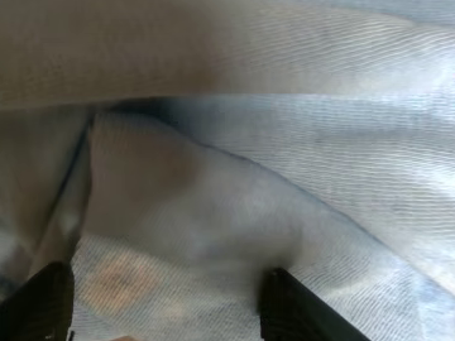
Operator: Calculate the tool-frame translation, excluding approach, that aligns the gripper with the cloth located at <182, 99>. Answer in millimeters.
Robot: 4 millimeters right, 40 millimeters up
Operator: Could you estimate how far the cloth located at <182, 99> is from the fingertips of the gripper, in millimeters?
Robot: 43 millimeters
